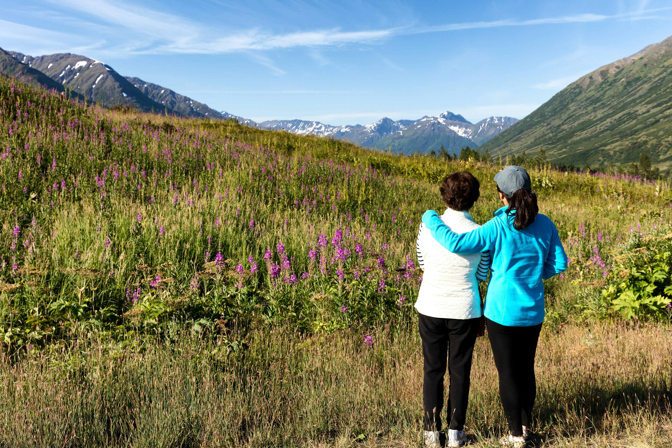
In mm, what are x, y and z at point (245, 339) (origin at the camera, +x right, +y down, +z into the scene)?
(-987, 1254, 4076)

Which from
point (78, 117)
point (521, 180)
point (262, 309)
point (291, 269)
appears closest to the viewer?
point (521, 180)

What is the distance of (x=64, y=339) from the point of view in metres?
3.80

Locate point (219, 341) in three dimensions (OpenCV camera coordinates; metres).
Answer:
(-1.15, 1.17, 3.73)

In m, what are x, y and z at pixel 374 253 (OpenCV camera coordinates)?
(0.58, 0.44, 5.48)

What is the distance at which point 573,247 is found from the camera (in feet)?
25.6

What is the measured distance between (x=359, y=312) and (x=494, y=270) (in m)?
2.29

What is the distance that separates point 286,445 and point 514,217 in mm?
2371

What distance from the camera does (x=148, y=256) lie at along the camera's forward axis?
5462 millimetres

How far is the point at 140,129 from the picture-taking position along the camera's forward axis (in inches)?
440

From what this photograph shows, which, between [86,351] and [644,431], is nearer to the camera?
[644,431]

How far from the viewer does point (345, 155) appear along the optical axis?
49.6 ft

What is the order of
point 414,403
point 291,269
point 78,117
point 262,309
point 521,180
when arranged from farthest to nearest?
point 78,117 → point 291,269 → point 262,309 → point 414,403 → point 521,180

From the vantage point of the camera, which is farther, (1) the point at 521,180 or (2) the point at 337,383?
(2) the point at 337,383

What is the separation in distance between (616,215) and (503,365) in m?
10.7

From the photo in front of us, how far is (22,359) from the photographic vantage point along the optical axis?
355cm

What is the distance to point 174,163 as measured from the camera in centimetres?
910

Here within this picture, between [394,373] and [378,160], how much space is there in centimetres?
1249

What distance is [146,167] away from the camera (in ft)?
28.9

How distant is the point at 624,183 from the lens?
15324 mm

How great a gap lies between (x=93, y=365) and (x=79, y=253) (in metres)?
2.51

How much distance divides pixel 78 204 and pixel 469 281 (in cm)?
688

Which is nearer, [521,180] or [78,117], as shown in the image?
[521,180]
